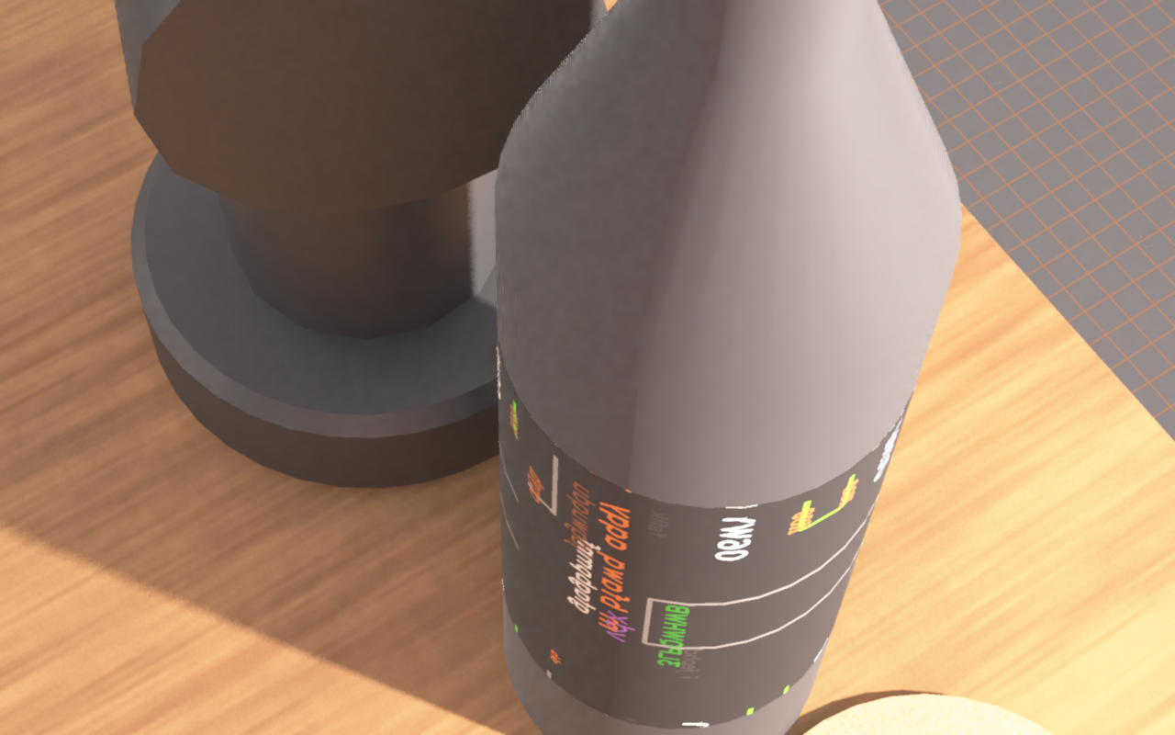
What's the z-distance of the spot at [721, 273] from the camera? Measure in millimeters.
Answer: 307mm
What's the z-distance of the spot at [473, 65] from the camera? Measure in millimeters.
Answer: 393mm
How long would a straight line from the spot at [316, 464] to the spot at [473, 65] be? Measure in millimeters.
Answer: 145mm
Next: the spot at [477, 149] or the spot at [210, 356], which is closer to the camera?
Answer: the spot at [477, 149]
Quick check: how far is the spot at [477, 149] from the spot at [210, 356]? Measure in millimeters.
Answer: 112mm
